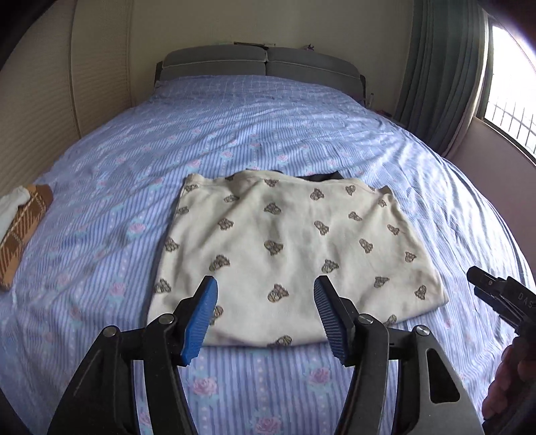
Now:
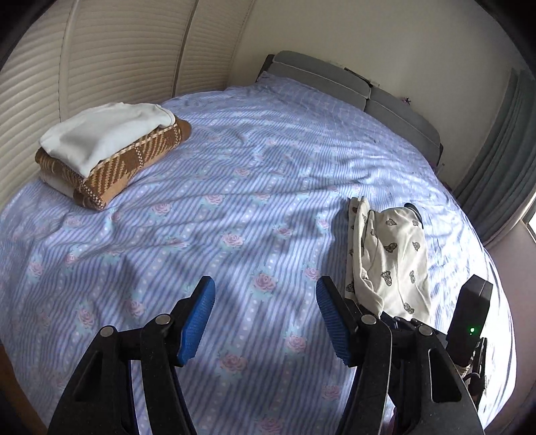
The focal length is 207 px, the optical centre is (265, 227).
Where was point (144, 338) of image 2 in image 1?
on the gripper
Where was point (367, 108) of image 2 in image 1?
[269, 71]
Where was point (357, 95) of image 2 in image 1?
[253, 62]
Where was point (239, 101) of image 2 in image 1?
[115, 127]
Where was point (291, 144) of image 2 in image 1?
[142, 150]
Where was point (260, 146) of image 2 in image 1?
[108, 170]
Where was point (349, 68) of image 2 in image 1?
[239, 41]
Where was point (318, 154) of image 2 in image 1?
[169, 145]
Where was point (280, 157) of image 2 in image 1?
[123, 172]
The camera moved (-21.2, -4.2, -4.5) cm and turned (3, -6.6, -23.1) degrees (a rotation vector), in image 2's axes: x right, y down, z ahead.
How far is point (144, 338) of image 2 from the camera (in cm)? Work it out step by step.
In image 1: it moves with the camera, so can't triangulate
Estimated depth ≈ 6.0 cm
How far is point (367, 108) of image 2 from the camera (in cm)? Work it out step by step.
In image 1: (269, 71)
Lens distortion: too large to triangulate
Estimated depth ≈ 138.9 cm
